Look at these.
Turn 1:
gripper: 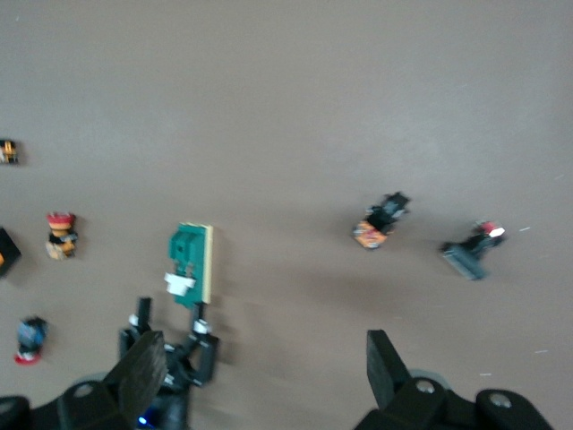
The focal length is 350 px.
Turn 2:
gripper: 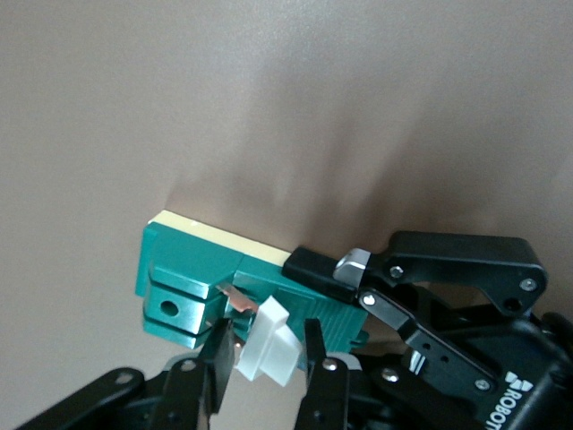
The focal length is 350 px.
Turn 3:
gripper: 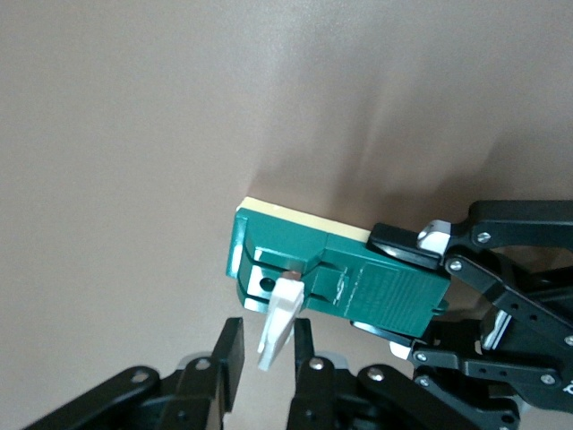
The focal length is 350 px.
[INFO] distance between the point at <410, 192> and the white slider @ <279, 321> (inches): 4
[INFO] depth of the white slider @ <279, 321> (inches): 6
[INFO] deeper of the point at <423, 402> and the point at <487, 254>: point at <487, 254>
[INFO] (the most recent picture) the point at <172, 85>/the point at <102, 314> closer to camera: point at <172, 85>
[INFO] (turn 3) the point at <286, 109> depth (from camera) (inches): 7
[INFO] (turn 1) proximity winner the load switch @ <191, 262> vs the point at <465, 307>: point at <465, 307>
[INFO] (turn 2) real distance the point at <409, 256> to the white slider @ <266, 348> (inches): 3
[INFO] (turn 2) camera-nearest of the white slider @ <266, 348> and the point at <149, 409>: point at <149, 409>
